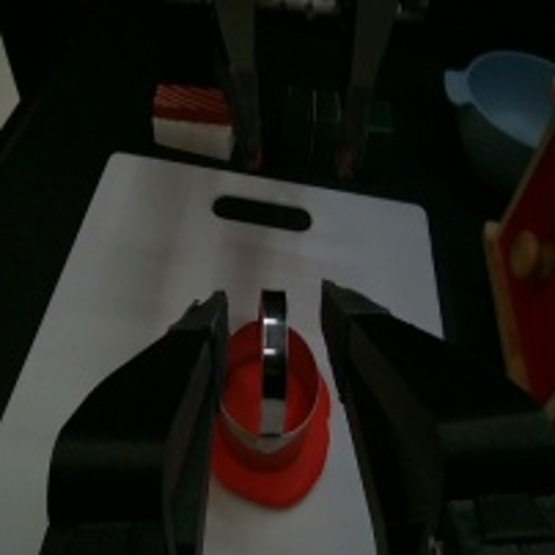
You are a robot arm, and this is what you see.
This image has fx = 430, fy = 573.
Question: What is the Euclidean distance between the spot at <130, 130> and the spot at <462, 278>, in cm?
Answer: Around 29.2 cm.

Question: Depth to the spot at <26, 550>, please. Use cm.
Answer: About 20.0 cm from the camera.

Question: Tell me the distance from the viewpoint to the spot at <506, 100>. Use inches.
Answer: About 17.3 in from the camera.

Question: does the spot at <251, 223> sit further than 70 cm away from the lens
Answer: no

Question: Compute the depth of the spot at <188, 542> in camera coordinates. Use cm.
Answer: That's 10.0 cm.

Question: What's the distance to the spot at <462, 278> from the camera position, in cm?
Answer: 32.5 cm from the camera.

